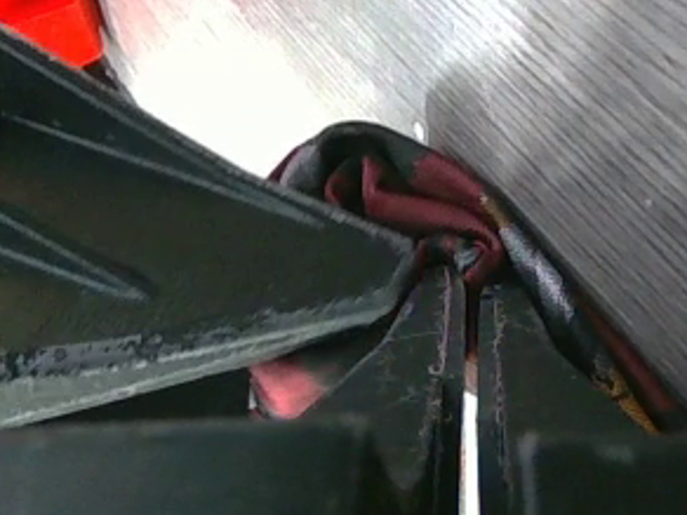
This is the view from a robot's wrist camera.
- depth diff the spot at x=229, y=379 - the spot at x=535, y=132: 3.8 cm
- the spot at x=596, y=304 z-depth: 12.9 cm
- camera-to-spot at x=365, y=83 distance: 17.0 cm
